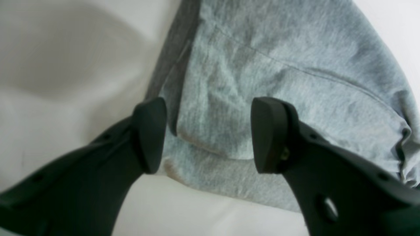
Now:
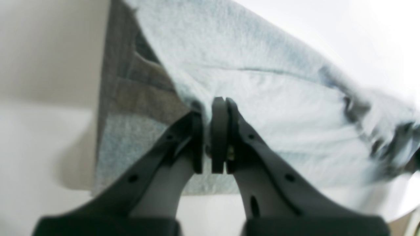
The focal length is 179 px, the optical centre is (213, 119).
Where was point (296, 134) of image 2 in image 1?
hidden
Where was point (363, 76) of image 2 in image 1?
out of view
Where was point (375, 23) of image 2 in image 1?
out of view
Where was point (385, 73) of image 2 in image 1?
out of view
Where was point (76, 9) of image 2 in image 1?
out of view
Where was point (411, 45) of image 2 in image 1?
out of view
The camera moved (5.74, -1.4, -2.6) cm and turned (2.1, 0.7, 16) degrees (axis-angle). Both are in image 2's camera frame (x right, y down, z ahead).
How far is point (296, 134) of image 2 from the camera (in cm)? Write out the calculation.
In image 1: hidden, so can't triangulate
Estimated depth ~ 24.0 cm
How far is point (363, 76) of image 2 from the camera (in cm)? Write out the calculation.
In image 1: out of view, so can't triangulate
Estimated depth ~ 29.7 cm
